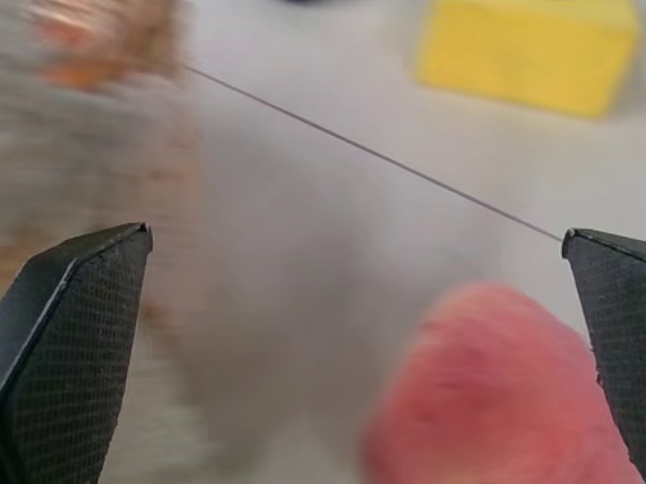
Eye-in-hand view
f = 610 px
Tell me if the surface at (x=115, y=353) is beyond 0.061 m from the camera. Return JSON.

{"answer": true}

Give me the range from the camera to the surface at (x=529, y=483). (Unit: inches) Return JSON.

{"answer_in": 5.1}

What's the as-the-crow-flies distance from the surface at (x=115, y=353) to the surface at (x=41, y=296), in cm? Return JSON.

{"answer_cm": 1.9}

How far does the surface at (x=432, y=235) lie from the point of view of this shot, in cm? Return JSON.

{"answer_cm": 23.8}

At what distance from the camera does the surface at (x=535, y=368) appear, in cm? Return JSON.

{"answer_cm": 13.5}

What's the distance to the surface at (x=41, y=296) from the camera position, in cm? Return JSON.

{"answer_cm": 6.8}

